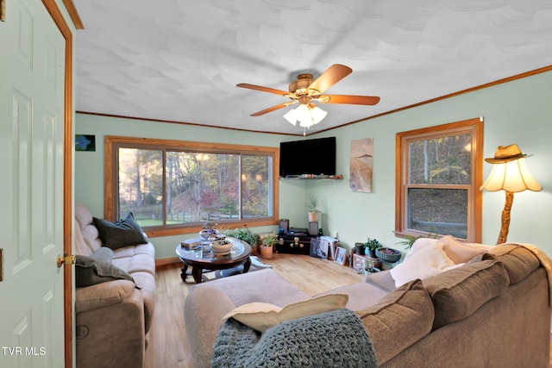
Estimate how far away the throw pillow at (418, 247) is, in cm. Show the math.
Edge pixels: (404, 256), (438, 239)
Physical size ≈ 33.4 cm
Size in the image = √((438 - 404)² + (256 - 239)²) = 38 px
Focal length ≈ 240 px
Depth = focal length · physical size / size in the image = 240 · 33.4 / 38 = 210.9 cm
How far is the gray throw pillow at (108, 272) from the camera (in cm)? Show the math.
Edge pixels: (75, 281), (133, 278)
Physical size ≈ 38.6 cm
Size in the image = √((133 - 75)² + (281 - 278)²) = 58 px
Depth = focal length · physical size / size in the image = 240 · 38.6 / 58 = 159.7 cm
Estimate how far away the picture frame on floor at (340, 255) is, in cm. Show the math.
Edge pixels: (343, 247), (339, 264)
Physical size ≈ 28.5 cm
Size in the image = √((343 - 339)² + (264 - 247)²) = 17 px
Depth = focal length · physical size / size in the image = 240 · 28.5 / 17 = 402.4 cm
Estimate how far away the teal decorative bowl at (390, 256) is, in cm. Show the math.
Edge pixels: (375, 252), (401, 257)
Physical size ≈ 34.7 cm
Size in the image = √((401 - 375)² + (257 - 252)²) = 26 px
Depth = focal length · physical size / size in the image = 240 · 34.7 / 26 = 320.3 cm
